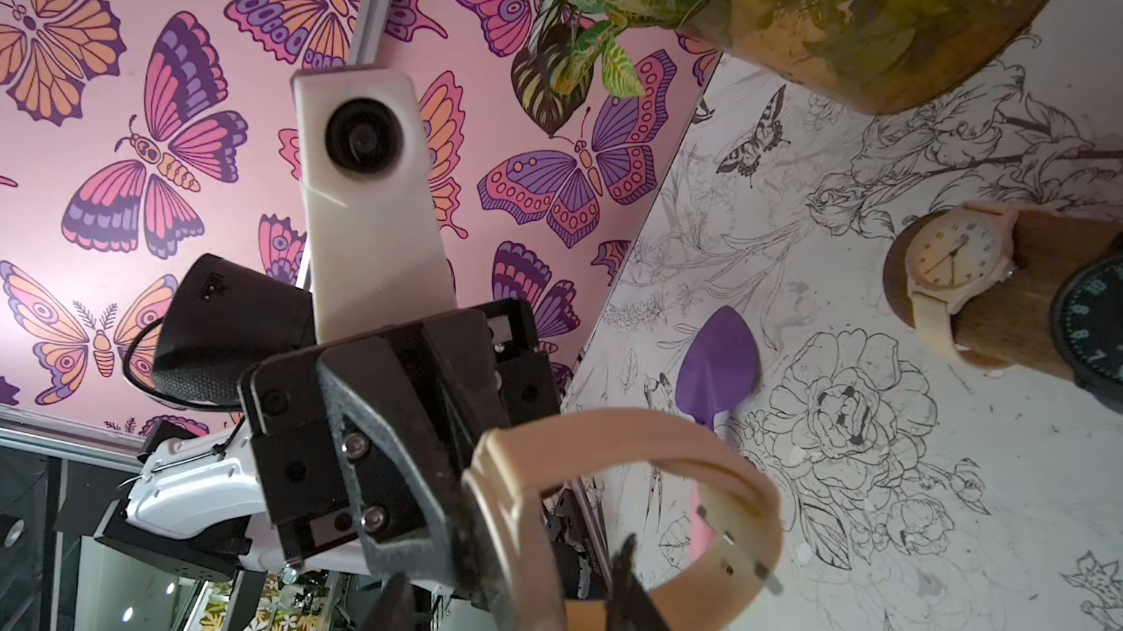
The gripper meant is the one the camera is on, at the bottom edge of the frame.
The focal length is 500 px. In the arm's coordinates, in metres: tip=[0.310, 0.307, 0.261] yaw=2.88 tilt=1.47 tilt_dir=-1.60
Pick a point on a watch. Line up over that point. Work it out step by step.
Watch: pixel (963, 246)
Where the gripper would land: (510, 601)
Error right in the picture ≈ 0.065 m
Error up in the picture ≈ 0.120 m
Picture right, in the arm's axes = (cos(yaw), sin(yaw)) = (cos(2.88), sin(2.88)) = (-0.966, 0.259)
Picture up, in the arm's axes = (-sin(yaw), cos(yaw)) = (-0.259, -0.966)
Move = error right × picture right + error up × picture up = 0.065 × (-0.966, 0.259) + 0.120 × (-0.259, -0.966) = (-0.094, -0.099) m
Goal = tip + move = (0.310, 0.307) + (-0.094, -0.099) = (0.216, 0.208) m
Distance to move = √((-0.094)² + (-0.099)²) = 0.137 m
Already lined up (within 0.02 m)? 0.137 ≥ 0.02, so no
